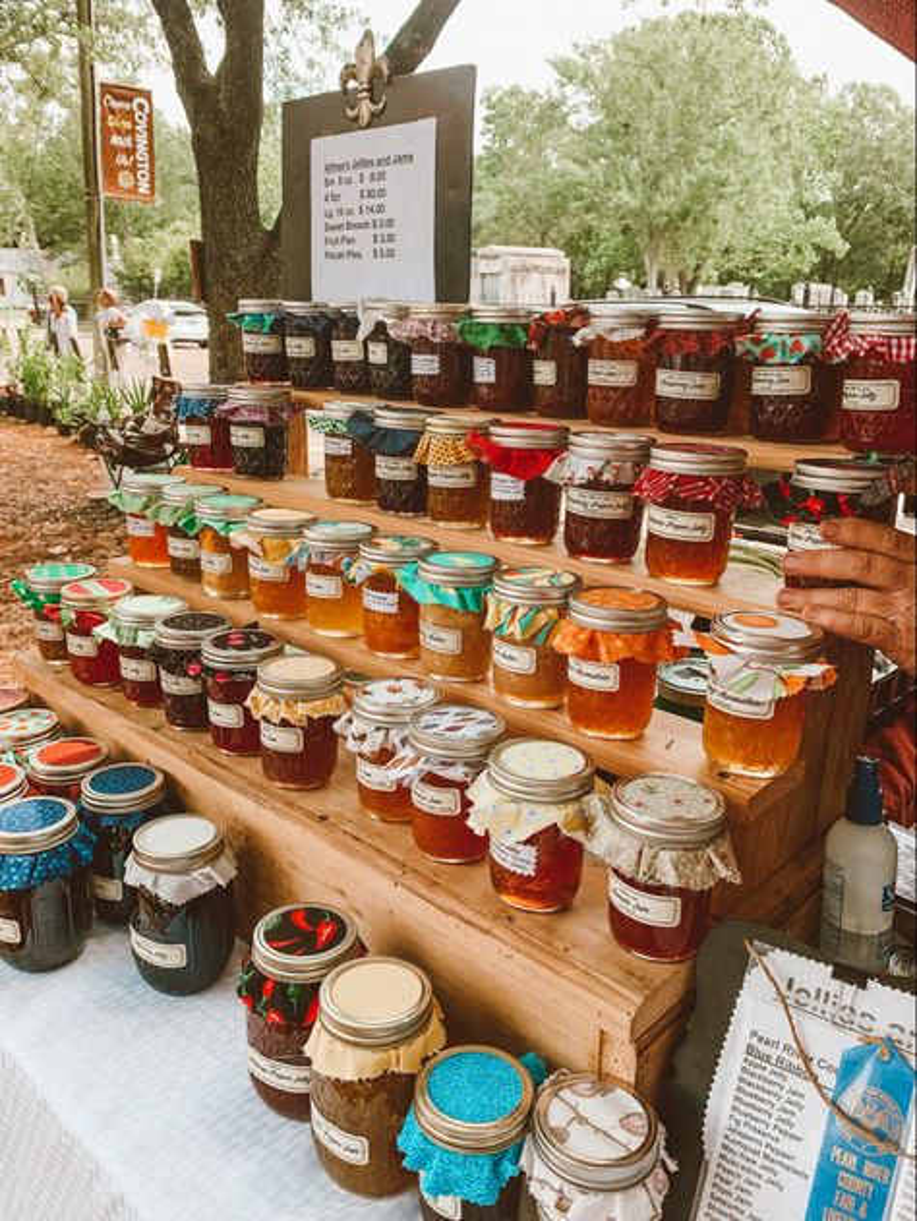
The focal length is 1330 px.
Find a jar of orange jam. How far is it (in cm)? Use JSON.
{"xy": [534, 821], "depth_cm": 81.6}
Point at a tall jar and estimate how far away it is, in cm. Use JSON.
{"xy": [370, 1069], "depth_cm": 78.4}
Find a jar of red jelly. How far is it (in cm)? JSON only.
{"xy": [662, 862], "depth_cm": 77.6}
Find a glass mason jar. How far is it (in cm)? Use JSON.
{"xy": [289, 997], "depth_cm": 85.0}
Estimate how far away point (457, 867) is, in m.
0.912
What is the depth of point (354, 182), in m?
1.224
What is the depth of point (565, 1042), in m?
0.825
